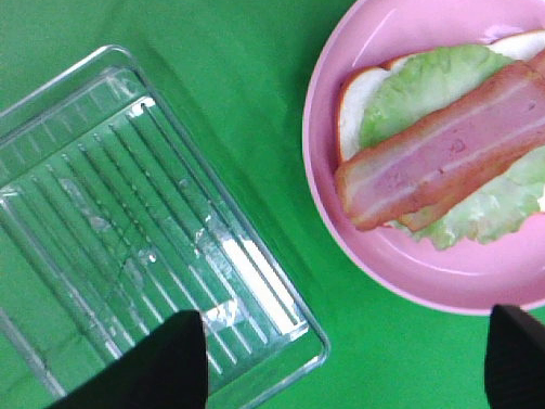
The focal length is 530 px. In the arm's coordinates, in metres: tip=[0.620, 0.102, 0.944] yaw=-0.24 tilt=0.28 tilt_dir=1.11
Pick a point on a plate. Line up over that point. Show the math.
Plate: pixel (419, 9)
Going straight down, the gripper lands at: (316, 226)
Offset right in the image ≈ 0.057 m
Offset up in the image ≈ 0.128 m
Image right, in the arm's axes = (cos(yaw), sin(yaw)) = (cos(-0.24), sin(-0.24)) = (0.971, -0.238)
Image up, in the arm's axes = (-sin(yaw), cos(yaw)) = (0.238, 0.971)
Move = offset right * image right + offset up * image up = 0.057 * (0.971, -0.238) + 0.128 * (0.238, 0.971) = (0.086, 0.111) m
Goal = tip + move = (0.620, 0.102) + (0.086, 0.111) = (0.706, 0.213) m
Length of the move = sqrt(0.086^2 + 0.111^2) = 0.140 m
Lined up before moving (within 0.02 m)? 0.140 >= 0.02, so no
